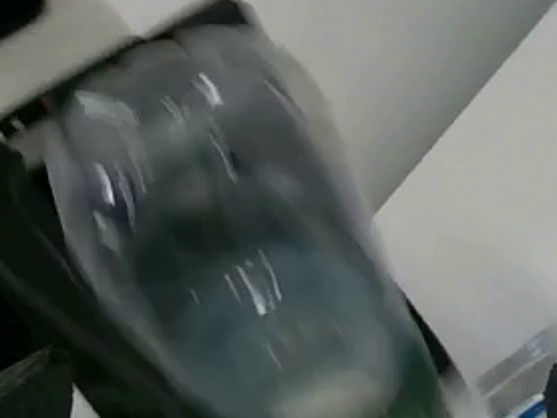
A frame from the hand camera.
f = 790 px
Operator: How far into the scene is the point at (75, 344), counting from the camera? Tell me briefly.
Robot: About 21 cm.
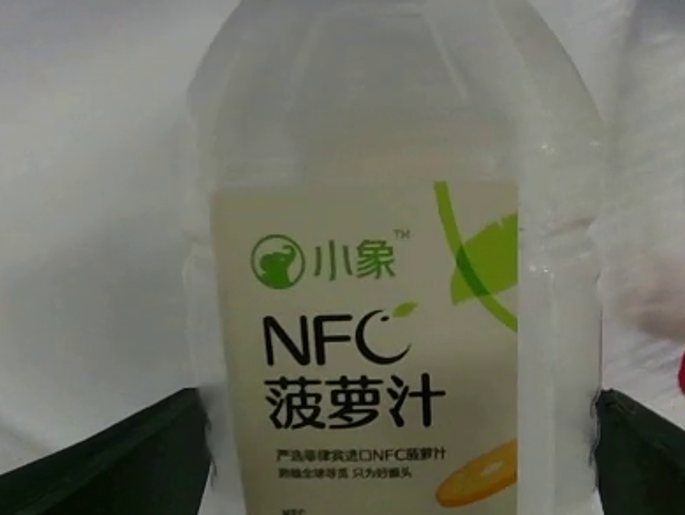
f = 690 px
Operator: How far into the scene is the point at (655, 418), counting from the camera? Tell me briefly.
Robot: About 11 cm.
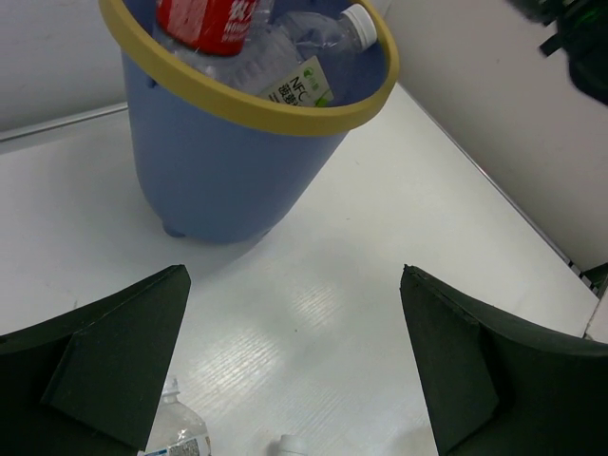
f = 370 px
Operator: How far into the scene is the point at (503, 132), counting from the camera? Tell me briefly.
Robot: About 81 cm.
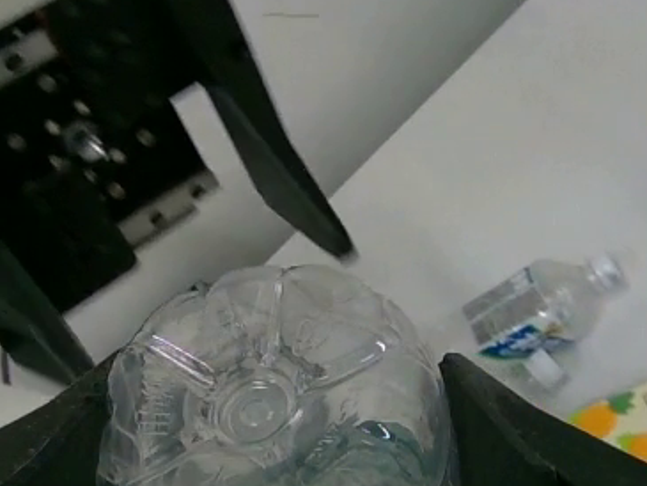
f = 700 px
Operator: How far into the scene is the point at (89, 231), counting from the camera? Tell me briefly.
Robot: About 27 cm.
